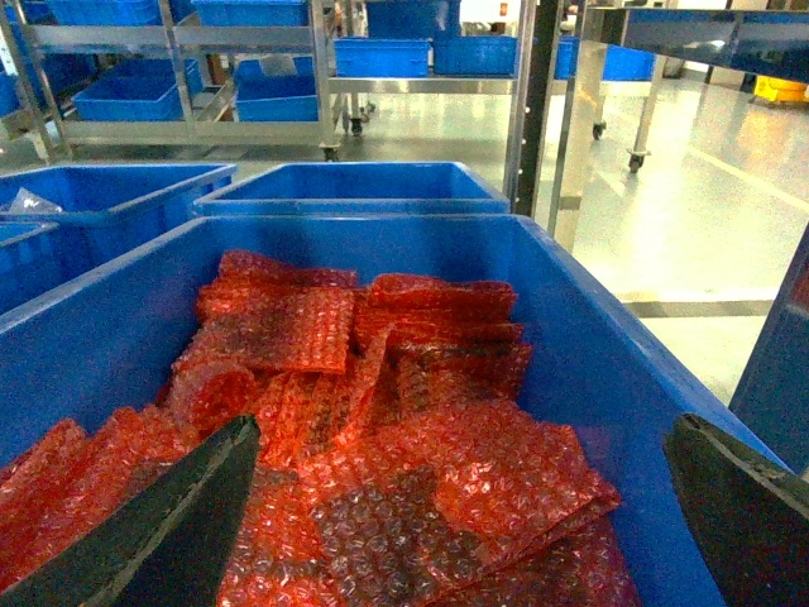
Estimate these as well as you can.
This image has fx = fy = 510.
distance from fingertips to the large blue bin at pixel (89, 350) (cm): 31.4
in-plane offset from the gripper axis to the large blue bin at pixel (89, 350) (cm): left 22.2, then down 11.4
